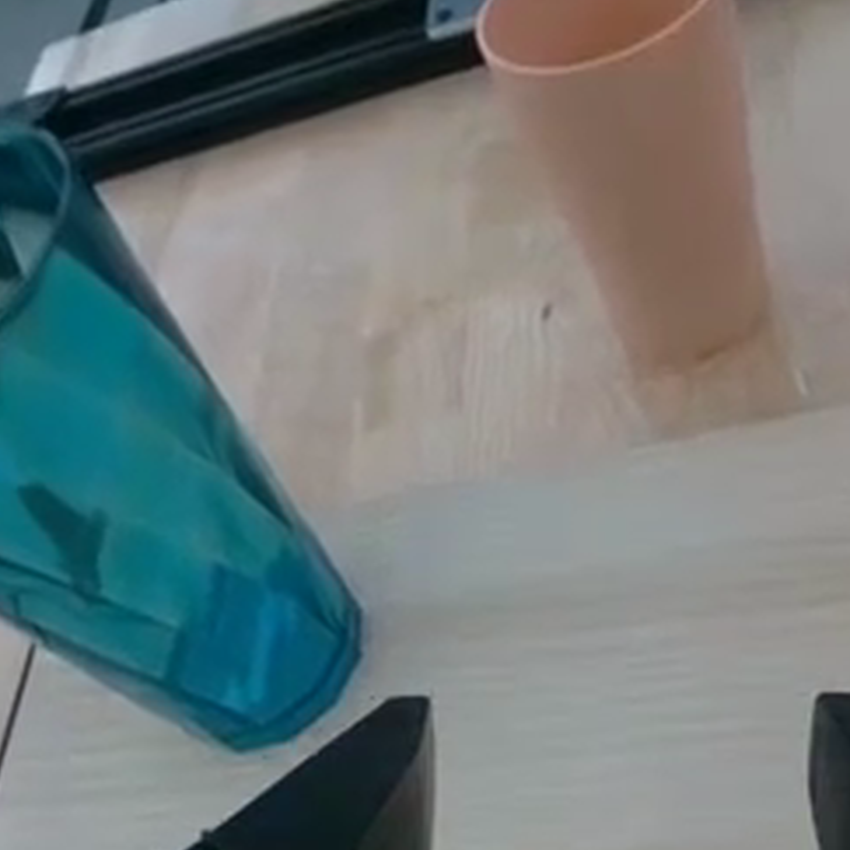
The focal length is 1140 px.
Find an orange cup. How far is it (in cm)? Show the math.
Position in the image: (617, 127)
Opposite edges: (533, 156), (745, 132)
Apparent span = √((745 - 533)² + (156 - 132)²) = 213 px
True span ≈ 6.6 cm
Depth = focal length · true span / apparent span = 1140 · 6.6 / 213 = 35.3 cm
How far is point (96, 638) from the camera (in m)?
0.261
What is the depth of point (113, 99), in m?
0.651
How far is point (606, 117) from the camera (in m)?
0.326
